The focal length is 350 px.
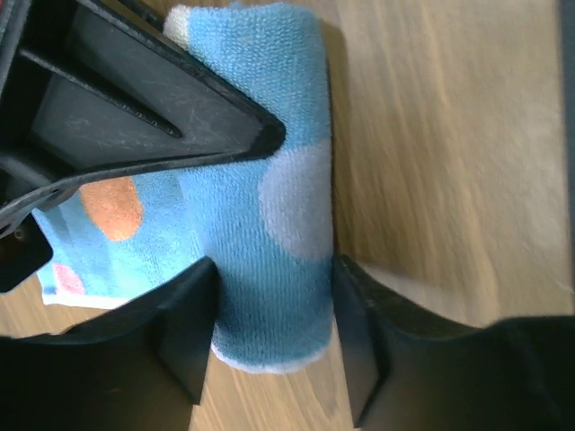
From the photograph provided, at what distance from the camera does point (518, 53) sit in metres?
0.109

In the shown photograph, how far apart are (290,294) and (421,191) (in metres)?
0.064

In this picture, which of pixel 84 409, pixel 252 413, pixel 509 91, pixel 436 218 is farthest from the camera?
pixel 252 413

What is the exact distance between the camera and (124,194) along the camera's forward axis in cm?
19.4

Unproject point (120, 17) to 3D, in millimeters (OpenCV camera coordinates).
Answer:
(-51, -62, 105)

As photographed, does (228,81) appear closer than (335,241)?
Yes

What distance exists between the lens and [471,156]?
0.404 ft

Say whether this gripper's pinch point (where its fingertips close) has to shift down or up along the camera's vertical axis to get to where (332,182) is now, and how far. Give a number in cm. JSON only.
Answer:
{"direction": "up", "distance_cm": 3.2}

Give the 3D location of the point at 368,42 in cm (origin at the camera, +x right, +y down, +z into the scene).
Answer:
(2.8, -6.3, 12.4)

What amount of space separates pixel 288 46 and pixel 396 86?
0.041m

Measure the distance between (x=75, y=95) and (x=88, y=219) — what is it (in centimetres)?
11.7

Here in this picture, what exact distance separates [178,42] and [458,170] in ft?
0.348

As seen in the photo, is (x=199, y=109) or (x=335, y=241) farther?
(x=335, y=241)

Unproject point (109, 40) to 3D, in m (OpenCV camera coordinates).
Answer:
(-0.057, -0.057, 0.110)

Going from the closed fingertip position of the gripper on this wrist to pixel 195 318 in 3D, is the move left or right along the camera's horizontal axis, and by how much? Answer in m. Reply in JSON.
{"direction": "left", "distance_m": 0.026}

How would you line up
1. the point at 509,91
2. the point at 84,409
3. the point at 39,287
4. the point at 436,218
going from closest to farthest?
the point at 84,409
the point at 509,91
the point at 436,218
the point at 39,287

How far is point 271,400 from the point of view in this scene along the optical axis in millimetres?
204

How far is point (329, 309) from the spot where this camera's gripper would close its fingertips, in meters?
0.031

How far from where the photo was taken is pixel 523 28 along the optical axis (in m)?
0.106

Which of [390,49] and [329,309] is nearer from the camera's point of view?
[390,49]

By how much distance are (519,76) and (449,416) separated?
10.4cm

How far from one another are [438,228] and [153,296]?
4.12 inches

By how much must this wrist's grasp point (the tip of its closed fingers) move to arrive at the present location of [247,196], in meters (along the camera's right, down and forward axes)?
(-0.010, -0.025, -0.022)

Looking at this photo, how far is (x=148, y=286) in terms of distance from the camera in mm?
104

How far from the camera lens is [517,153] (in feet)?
0.385

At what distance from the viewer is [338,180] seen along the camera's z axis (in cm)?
14.5

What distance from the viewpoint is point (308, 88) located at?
0.121 meters
